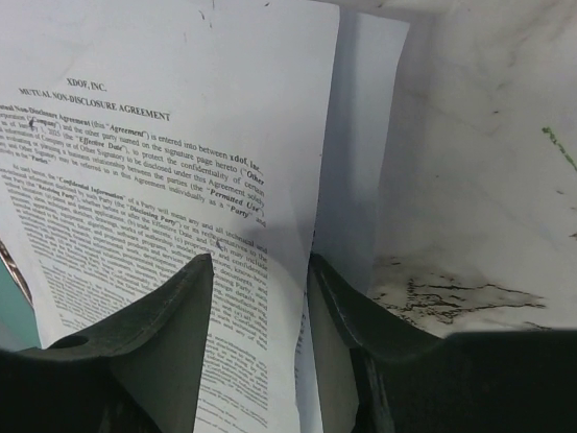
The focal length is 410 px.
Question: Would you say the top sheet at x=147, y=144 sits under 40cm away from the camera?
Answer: Yes

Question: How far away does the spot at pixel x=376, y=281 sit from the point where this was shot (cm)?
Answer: 14.2cm

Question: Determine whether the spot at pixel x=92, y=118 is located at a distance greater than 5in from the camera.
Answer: Yes

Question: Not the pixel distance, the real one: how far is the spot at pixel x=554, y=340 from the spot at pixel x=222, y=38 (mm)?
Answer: 113mm

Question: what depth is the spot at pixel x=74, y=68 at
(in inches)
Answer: 6.0in

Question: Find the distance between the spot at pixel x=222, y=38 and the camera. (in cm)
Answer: 11.9cm

